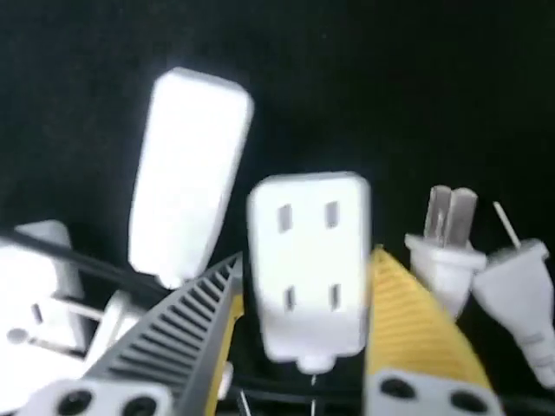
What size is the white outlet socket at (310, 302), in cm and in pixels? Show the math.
Physical size ~ 5.6 cm
Edges: (307, 173), (312, 373)
Apparent size = sqrt((312 - 307)**2 + (373 - 173)**2) = 200 px
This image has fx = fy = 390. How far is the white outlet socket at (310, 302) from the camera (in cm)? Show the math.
Distance from the camera = focal length * physical size / apparent size = 390 * 5.6 / 200 = 10.9 cm
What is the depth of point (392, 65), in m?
0.109
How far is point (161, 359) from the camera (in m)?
0.084
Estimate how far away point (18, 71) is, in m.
0.111
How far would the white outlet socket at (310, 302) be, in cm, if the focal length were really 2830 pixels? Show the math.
Distance from the camera = focal length * physical size / apparent size = 2830 * 5.6 / 200 = 79.2 cm
